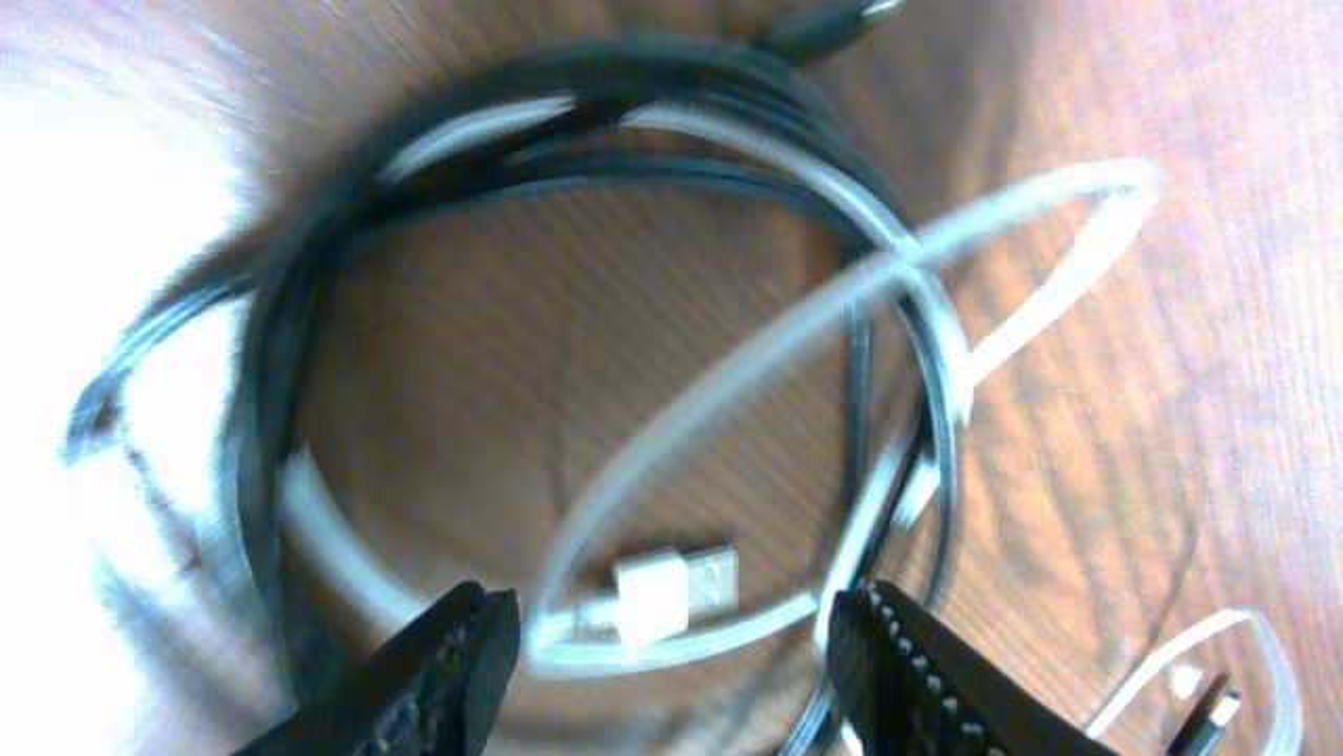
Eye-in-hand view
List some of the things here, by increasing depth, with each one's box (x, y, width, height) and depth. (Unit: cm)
1. white cable: [279, 449, 153, 187]; 10.6 cm
2. black cable: [67, 2, 890, 702]; 11.0 cm
3. white cable: [300, 97, 854, 579]; 13.0 cm
4. white cable: [1085, 607, 218, 149]; 29.7 cm

